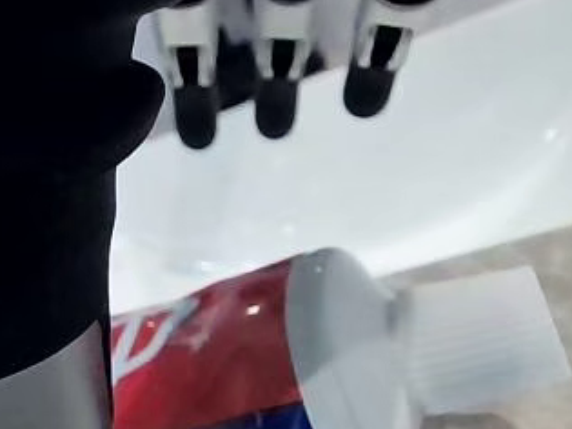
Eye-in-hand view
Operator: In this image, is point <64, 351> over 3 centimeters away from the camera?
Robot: yes
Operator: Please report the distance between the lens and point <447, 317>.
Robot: approx. 10.8 centimeters
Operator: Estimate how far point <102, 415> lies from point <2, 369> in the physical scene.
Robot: approx. 2.0 centimeters
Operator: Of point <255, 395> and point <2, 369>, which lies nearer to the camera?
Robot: point <2, 369>
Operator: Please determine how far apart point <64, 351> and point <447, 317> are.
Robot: approx. 7.1 centimeters
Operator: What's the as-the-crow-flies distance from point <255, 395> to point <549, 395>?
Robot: approx. 5.2 centimeters
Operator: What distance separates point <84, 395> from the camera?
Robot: approx. 7.1 centimeters
